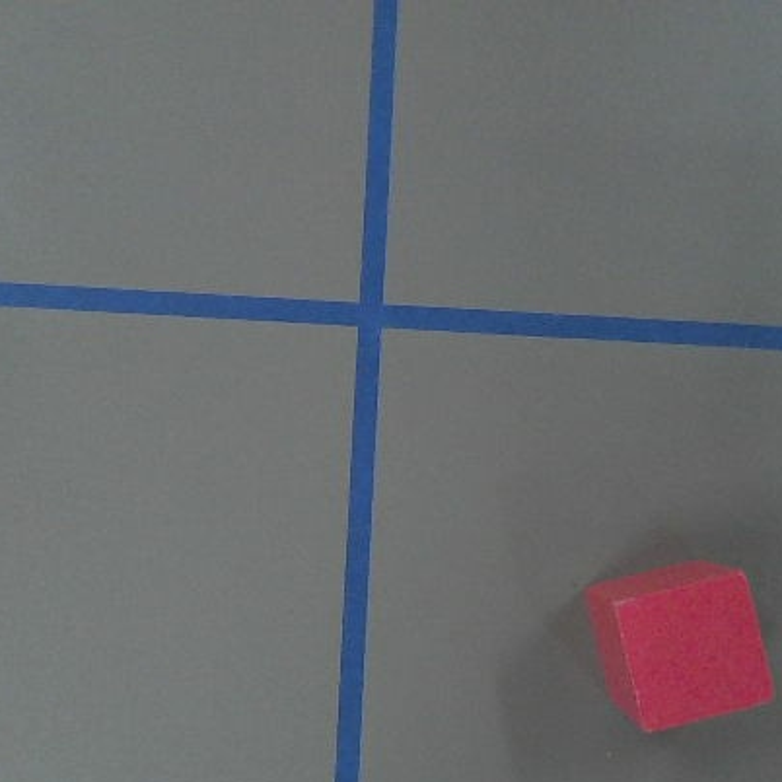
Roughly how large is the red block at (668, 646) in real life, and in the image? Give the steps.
Actual span ≈ 6.0 cm
Edge pixels: (603, 663), (758, 625)
Apparent span = √((758 - 603)² + (663 - 625)²) = 160 px
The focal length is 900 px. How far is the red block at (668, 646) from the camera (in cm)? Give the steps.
Depth = focal length · actual span / apparent span = 900 · 6.0 / 160 = 33.8 cm
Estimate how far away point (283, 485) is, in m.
0.380
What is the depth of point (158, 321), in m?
0.380
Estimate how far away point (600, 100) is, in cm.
38.3
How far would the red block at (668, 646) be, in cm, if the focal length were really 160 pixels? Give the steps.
Depth = focal length · actual span / apparent span = 160 · 6.0 / 160 = 6.0 cm
